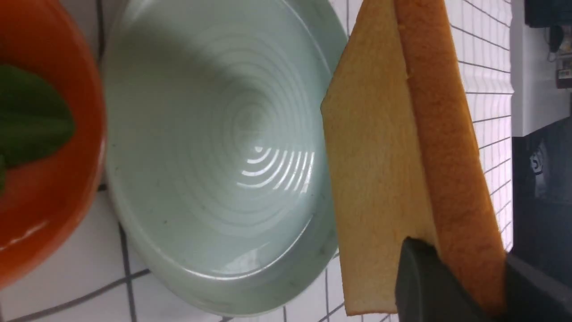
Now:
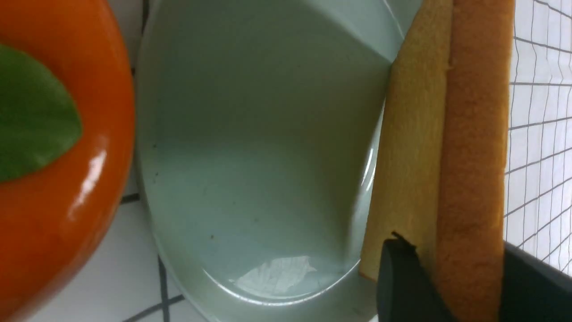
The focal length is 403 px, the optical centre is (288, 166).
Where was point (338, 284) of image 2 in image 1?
[277, 265]
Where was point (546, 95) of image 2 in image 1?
hidden
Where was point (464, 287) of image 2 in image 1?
on the gripper
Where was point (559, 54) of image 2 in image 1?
[474, 68]
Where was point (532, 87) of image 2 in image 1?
hidden
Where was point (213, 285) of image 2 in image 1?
[168, 264]
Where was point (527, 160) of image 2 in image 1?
hidden
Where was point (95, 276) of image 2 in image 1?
[69, 252]
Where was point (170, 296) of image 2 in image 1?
[132, 271]
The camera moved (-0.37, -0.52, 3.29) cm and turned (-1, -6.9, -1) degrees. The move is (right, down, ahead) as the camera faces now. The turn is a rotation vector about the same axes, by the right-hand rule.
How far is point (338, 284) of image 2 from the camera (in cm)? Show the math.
Same point in image 1: (277, 265)
Lens distortion: small
Without the rotation = (277, 265) rotated by (1, 6.9, 1) degrees = (324, 258)
Shift in y = 258 − 284 = -26 px
Pixels from centre = 258 − 166 = 92 px
Depth = (focal length × move down − pixels from centre × move ahead) ÷ shift = (403 × (-0.52) − 92 × 3.29) ÷ (-26) = (-209.56 − 302.68) ÷ (-26) = -512.24 ÷ (-26) = 19.7 cm
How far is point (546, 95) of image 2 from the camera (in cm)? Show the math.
Same point in image 1: hidden, so can't triangulate
Depth by eye ≈ 44.9 cm
